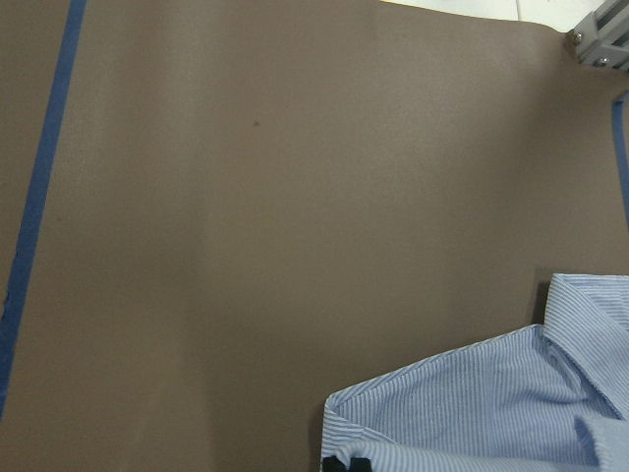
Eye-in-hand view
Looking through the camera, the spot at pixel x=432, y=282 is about 28.9 cm away.
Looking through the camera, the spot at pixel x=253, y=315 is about 26.3 cm away.
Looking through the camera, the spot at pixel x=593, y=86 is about 36.0 cm away.
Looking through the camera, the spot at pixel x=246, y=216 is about 27.7 cm away.
